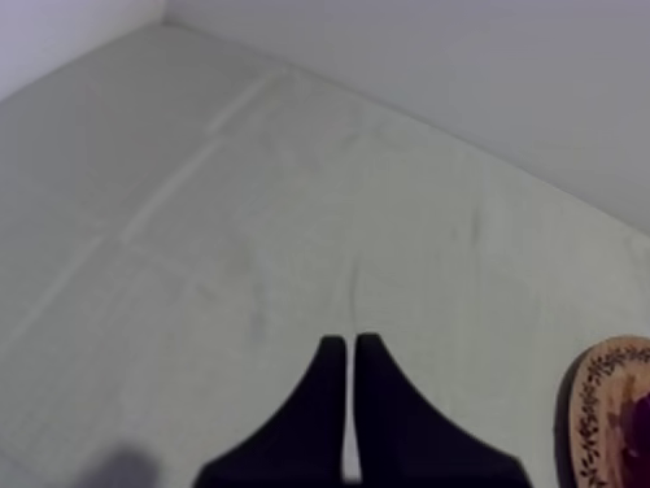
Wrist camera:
Has the board located at x=585, y=402 got more than 90 cm of space between it and the camera? (Y/N)
N.
Has point x=492, y=338 got more than 89 cm of space between it and the camera? (Y/N)
N.
Has point x=491, y=428 got more than 60 cm of space between it and the camera? (Y/N)
N.
Has point x=520, y=204 got more than 100 cm of space between it and the camera? (Y/N)
N.
Has point x=312, y=274 got more than 80 cm of space between it and the camera? (Y/N)
N.
Has point x=130, y=130 got more than 21 cm of space between it and the camera? (Y/N)
Y.
Find the distance between point x=358, y=239 and the camera. Give it in cm.
45.2 cm.
